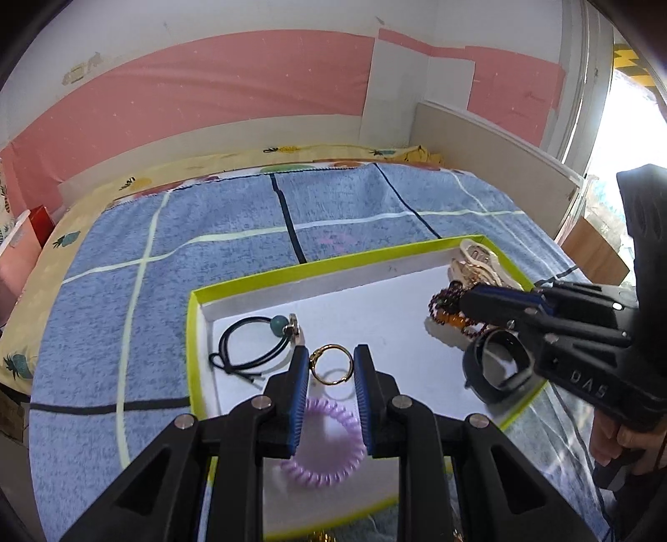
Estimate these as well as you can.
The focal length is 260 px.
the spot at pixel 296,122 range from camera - 105.0 centimetres.
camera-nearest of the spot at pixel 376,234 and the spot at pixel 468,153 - The spot at pixel 376,234.
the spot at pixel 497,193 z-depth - 41.4 centimetres.
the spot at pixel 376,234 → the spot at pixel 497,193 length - 35.1 centimetres.
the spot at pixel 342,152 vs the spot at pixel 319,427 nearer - The spot at pixel 319,427.
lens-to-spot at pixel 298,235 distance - 25.0 centimetres.
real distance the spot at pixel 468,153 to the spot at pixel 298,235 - 104.5 centimetres.
